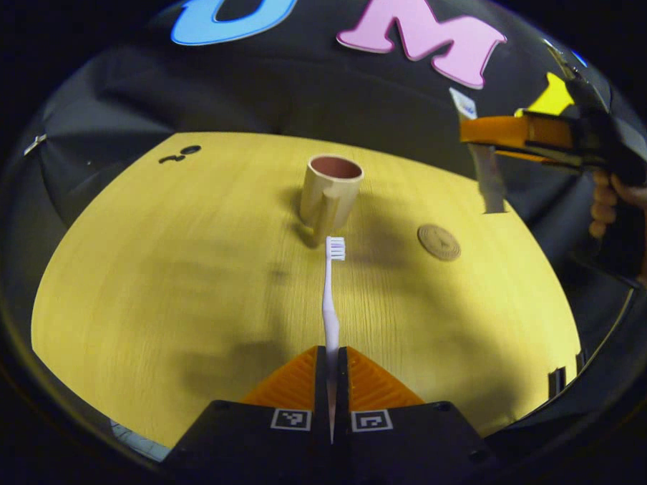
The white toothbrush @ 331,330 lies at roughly 0.14 m from the camera.
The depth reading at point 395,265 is 0.30 m.
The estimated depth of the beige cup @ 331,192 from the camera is 0.24 m.
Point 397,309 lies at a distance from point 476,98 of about 0.56 m.
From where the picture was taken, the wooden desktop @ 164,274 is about 0.23 m away.
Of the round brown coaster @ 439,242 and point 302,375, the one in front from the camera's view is point 302,375.
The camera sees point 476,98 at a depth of 0.34 m.
